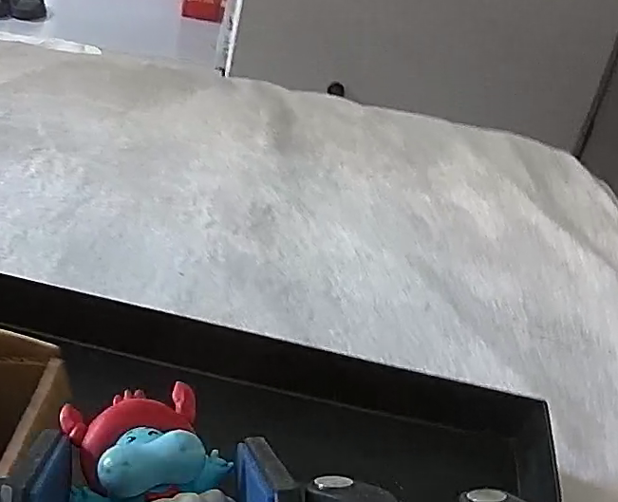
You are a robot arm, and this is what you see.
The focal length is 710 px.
Comparing how far pixel (145, 267) and pixel (84, 150) are from the camera, the farther is pixel (84, 150).
Along the camera's viewing axis, pixel (480, 391) is 35.6 cm out.
The distance from the camera to pixel (68, 133) is 55.4 cm.
Pixel (28, 151) lies at roughly 52.0 cm from the camera.
The distance separating pixel (145, 267) and pixel (480, 391) is roughly 21.9 cm.
